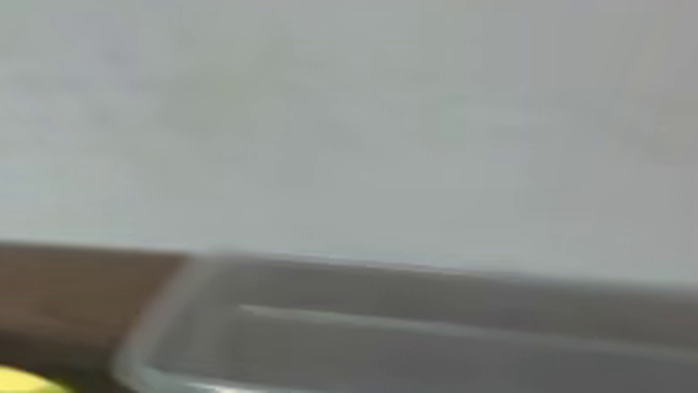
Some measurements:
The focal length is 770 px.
### At what distance from the camera does pixel (493, 88) appear, in mm?
581 millimeters

### Is pixel (259, 308) set back farther from the camera than pixel (270, 157)? Return a boolean.
False

### Work out how far pixel (384, 86) is from the camera's viewpoint. Report lengths in mm.
584 millimeters

### how far away is pixel (429, 126) from the camera in this shot
Report lengths in mm.
592 millimeters

